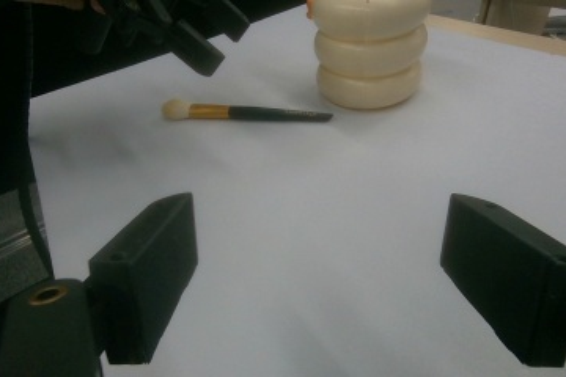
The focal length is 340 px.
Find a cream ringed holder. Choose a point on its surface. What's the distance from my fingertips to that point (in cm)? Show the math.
Where the fingertips would meet: pixel (313, 215), depth: about 11.2 cm
Cream ringed holder: pixel (368, 51), depth: about 28.1 cm
Forward = object depth - fingertip depth = 28.1 - 11.2 = 16.9 cm
Right of the fingertips: about 5.9 cm
Down from the fingertips: about -12.3 cm
Distance = sqrt(forward^2 + right^2 + down^2) = sqrt(16.9^2 + 5.9^2 + (-12.3)^2) = 21.7 cm
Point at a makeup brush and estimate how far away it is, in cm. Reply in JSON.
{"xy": [246, 112], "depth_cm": 33.6}
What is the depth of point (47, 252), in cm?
25.6
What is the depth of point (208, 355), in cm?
17.7
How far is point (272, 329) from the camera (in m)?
0.183
